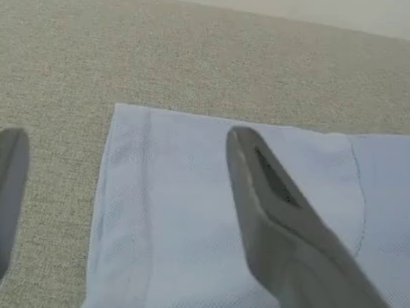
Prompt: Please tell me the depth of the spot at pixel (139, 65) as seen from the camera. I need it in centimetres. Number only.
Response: 32.8

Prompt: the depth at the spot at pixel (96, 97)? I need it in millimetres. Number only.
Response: 291

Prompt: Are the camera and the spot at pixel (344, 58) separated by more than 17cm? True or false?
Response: true

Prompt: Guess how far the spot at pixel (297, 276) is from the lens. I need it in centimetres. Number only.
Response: 7.8

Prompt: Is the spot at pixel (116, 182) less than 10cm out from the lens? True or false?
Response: false

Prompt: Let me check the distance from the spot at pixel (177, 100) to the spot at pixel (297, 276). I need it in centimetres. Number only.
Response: 23.2

